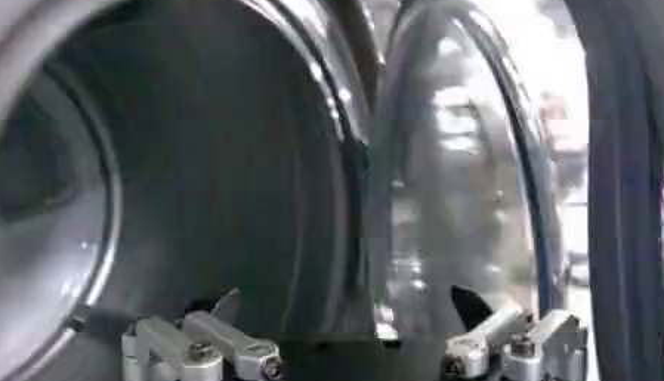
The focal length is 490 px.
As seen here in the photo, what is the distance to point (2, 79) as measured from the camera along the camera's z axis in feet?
0.730

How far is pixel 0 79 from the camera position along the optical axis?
8.76 inches

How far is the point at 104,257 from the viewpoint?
2.777 ft

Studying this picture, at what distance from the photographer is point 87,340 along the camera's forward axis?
2.709ft

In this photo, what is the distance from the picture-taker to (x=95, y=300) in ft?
2.737

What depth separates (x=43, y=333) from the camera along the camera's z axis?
82.0 cm

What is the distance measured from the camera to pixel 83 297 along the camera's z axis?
839mm
